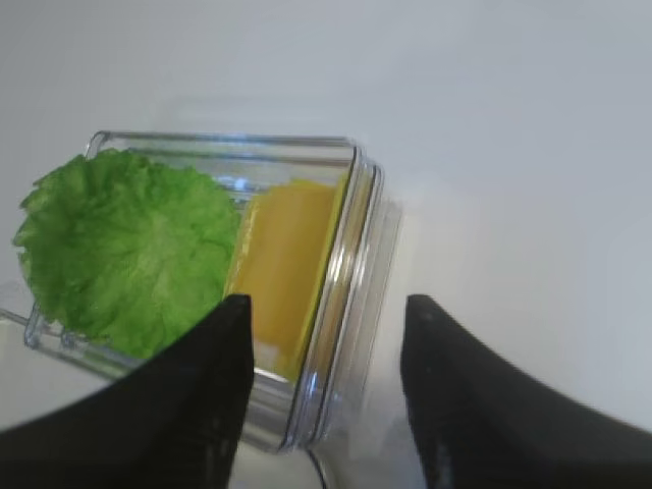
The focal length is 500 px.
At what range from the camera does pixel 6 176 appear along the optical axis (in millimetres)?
487

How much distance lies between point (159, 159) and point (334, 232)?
165 mm

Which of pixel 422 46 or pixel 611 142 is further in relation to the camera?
pixel 422 46

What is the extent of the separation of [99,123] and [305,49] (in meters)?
0.21

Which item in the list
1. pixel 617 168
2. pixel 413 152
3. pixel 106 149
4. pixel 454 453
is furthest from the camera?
pixel 106 149

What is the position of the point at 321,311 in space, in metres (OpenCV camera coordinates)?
(-0.003, 0.035, 0.212)

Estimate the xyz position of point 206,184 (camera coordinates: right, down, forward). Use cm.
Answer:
(-7.6, -2.7, 30.9)

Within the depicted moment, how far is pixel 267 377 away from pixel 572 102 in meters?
0.20

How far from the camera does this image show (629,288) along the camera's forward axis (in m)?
0.22

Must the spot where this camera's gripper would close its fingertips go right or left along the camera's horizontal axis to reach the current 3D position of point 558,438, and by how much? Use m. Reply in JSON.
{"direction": "right", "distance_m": 0.027}

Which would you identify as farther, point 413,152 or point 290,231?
point 413,152

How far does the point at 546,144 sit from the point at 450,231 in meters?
0.07

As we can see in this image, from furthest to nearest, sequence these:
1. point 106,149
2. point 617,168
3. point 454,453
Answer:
point 106,149, point 617,168, point 454,453

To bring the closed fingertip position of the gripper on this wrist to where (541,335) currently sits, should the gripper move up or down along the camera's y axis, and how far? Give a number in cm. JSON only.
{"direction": "down", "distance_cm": 2.4}

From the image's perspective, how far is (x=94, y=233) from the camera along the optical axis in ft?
1.00

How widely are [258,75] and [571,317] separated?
0.26 m

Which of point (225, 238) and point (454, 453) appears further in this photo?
point (225, 238)

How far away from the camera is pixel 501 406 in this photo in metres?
0.07

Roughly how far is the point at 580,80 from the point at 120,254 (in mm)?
280

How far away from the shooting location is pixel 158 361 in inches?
3.31

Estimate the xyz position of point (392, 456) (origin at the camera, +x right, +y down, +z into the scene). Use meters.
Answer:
(0.031, 0.112, 0.246)

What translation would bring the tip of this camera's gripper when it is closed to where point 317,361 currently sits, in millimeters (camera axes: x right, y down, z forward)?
(-4, 31, 90)

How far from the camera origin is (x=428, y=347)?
9.5cm

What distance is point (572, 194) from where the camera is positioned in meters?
0.24

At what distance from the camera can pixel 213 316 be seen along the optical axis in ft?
0.33

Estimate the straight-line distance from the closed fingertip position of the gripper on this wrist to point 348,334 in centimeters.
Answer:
11.7

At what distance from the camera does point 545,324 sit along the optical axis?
231mm
